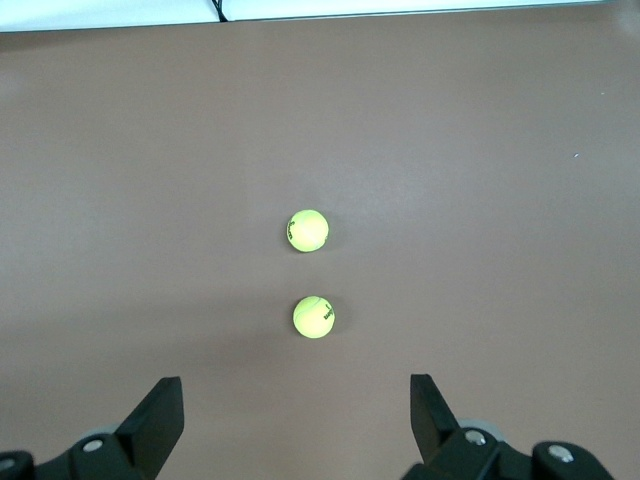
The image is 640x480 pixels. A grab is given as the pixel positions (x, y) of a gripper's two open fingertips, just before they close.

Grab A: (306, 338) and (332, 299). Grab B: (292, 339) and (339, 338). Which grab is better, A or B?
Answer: A

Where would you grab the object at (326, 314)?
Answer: [[288, 316], [339, 313]]

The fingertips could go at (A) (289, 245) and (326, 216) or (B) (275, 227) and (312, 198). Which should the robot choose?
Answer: A

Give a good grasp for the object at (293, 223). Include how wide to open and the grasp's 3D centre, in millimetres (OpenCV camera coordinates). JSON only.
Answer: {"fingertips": [[286, 247], [328, 214]], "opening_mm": 87, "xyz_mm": [-24, -17, 638]}

